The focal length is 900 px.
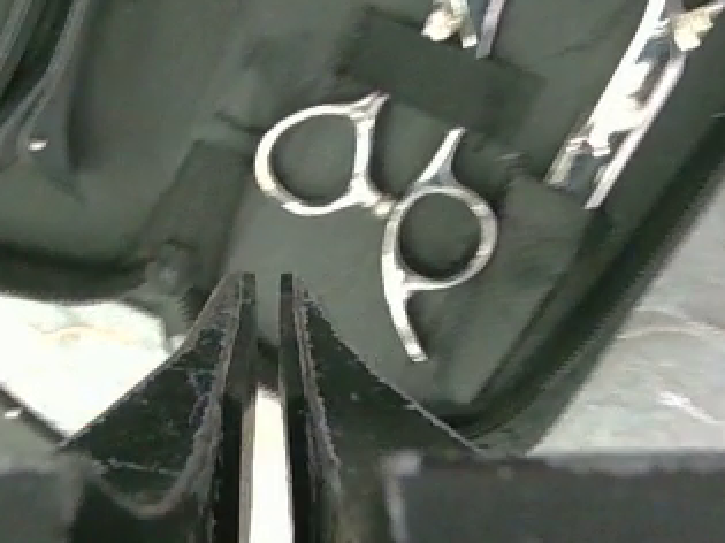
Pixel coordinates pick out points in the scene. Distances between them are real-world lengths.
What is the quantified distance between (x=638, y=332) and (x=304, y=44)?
0.330 feet

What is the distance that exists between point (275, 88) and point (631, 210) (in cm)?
8.5

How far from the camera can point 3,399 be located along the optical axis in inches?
9.65

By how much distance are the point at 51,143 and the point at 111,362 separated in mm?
63

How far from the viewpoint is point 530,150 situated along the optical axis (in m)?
0.203

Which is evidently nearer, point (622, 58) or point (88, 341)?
point (622, 58)

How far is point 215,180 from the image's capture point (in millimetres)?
214

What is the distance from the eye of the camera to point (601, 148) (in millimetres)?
201

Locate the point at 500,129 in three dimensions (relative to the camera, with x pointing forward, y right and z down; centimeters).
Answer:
(20.2, 3.1, -3.2)

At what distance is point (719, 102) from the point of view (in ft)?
0.637

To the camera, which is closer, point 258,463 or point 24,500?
point 24,500

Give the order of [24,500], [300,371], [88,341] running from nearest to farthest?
[24,500] → [300,371] → [88,341]

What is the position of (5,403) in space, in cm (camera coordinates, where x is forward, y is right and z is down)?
(24.5, -9.9, 3.7)

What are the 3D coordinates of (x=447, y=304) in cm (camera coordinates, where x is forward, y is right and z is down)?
(21.8, 2.0, 0.7)

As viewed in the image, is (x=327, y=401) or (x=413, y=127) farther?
(x=413, y=127)

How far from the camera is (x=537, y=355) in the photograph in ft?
0.717

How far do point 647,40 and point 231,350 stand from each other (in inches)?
4.97

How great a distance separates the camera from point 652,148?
19.9 centimetres

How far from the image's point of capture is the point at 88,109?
205 millimetres

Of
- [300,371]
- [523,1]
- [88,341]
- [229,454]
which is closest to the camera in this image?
[229,454]

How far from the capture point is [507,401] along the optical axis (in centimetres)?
22.3

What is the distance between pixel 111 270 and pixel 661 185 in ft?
0.432

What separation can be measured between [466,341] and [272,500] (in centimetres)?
6.9
